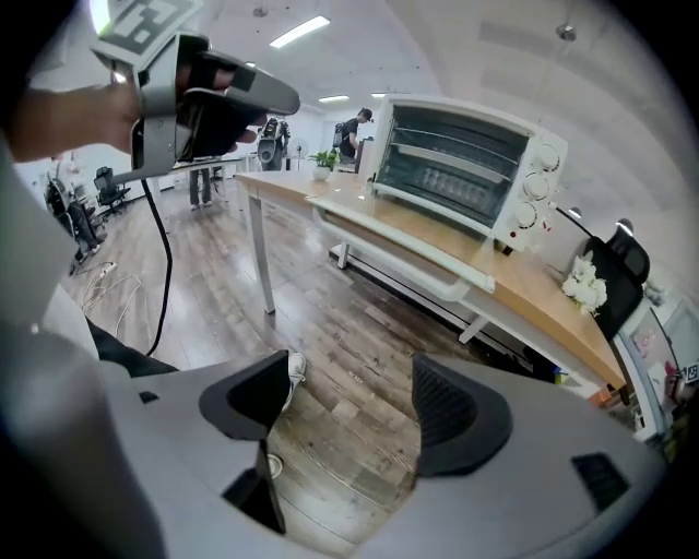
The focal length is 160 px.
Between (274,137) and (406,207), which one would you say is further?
(274,137)

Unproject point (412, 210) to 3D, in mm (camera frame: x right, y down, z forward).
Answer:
(147, -156, 368)

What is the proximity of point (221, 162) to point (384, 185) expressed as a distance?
2.349 m

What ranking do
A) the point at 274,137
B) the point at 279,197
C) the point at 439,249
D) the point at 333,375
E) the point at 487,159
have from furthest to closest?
the point at 274,137 > the point at 333,375 > the point at 279,197 > the point at 487,159 > the point at 439,249

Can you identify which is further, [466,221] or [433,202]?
[433,202]

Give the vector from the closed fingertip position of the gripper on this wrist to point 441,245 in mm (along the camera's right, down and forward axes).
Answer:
(139, -97, 115)

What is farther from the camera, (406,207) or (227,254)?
(227,254)

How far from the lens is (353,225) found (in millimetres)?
281

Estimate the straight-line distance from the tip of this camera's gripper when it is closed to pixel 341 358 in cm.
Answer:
80.0

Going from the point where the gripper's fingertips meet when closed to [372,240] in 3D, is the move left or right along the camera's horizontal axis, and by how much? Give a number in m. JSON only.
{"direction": "right", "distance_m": 0.043}

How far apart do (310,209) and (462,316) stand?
122.7 cm

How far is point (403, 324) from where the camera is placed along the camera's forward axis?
1.041 metres

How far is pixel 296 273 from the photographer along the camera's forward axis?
1257mm

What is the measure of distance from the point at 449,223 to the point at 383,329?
793mm

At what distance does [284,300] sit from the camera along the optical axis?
1.031m

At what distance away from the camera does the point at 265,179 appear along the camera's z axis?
40.9 centimetres

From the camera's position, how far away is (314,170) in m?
0.479

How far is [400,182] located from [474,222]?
0.229 m

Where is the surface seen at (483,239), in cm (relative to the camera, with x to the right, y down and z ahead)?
(29.7, -8.0, 30.8)

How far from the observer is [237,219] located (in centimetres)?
181.7

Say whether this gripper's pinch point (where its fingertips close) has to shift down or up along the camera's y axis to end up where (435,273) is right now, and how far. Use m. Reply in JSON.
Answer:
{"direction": "up", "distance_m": 0.056}

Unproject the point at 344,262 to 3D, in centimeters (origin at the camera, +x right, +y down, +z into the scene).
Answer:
(-5.2, -10.7, 138.2)

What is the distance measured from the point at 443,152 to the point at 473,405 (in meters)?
0.444

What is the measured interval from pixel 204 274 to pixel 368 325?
1292 millimetres

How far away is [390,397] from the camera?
2.212ft

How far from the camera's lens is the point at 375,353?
2.819ft

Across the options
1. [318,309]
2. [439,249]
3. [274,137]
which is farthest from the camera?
[274,137]
